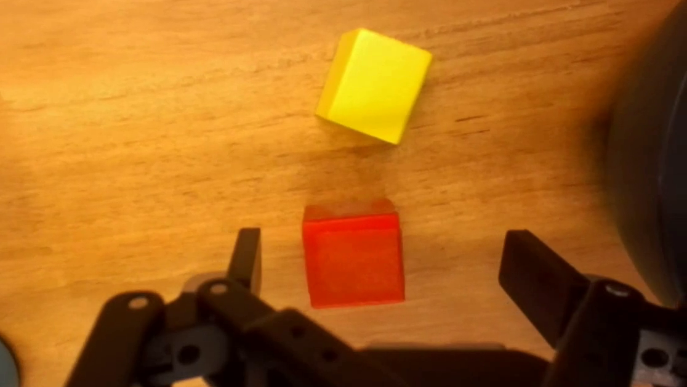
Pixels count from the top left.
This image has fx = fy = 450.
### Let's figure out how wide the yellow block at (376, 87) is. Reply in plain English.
About 35 mm, judging by the image.

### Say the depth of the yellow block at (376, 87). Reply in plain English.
161 mm from the camera.

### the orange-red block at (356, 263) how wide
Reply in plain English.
37 mm wide.

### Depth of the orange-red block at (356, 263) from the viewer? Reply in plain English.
Looks like 172 mm.

